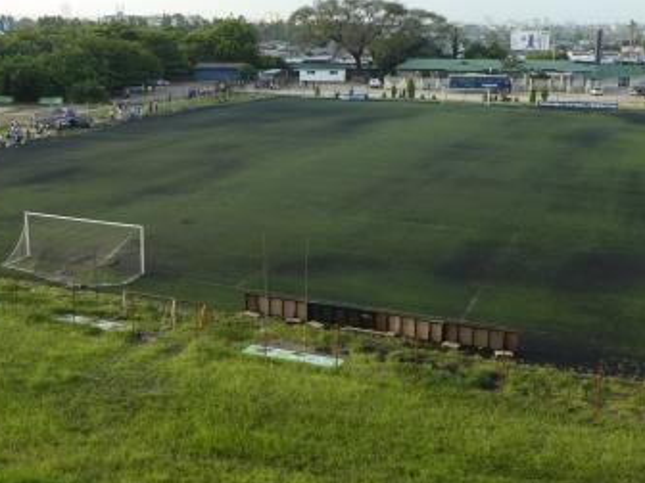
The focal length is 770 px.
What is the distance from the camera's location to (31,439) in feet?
43.4

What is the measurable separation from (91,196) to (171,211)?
15.9ft

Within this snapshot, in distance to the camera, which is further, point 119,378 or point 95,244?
point 95,244

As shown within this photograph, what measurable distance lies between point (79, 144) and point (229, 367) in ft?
117

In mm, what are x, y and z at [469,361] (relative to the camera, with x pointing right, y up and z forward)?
(3297, -2699, 17890)

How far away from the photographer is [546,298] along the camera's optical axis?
22.4 metres

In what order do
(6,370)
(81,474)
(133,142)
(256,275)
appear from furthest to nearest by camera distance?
(133,142), (256,275), (6,370), (81,474)

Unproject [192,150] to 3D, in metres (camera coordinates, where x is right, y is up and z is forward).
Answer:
(-7.91, 5.56, 46.65)

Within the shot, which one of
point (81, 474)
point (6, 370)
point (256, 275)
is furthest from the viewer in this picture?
point (256, 275)

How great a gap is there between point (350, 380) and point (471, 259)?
1057cm

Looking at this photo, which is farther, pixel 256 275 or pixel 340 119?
pixel 340 119

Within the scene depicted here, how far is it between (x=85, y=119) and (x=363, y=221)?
110 ft

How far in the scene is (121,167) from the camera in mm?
40793

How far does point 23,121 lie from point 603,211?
43033mm

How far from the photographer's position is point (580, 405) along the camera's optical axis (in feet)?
51.8

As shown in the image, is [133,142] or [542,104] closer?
[133,142]

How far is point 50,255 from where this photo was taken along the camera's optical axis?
953 inches

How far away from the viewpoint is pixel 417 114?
6892 cm

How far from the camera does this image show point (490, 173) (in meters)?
41.1

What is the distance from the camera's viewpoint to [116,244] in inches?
973

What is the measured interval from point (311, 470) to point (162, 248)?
1495 cm

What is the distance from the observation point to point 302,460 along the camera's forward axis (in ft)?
42.5

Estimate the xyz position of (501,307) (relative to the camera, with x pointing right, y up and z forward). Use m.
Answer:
(4.87, -1.79, 21.58)
